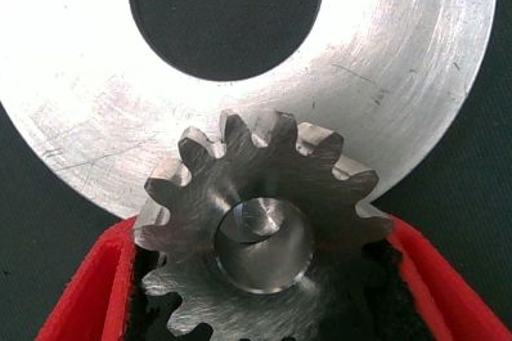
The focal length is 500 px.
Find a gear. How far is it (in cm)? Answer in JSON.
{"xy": [246, 270], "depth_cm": 8.0}
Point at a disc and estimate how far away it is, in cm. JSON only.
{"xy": [382, 68], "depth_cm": 12.5}
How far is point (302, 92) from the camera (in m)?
0.127
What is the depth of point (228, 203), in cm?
7.7
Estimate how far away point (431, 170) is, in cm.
13.2
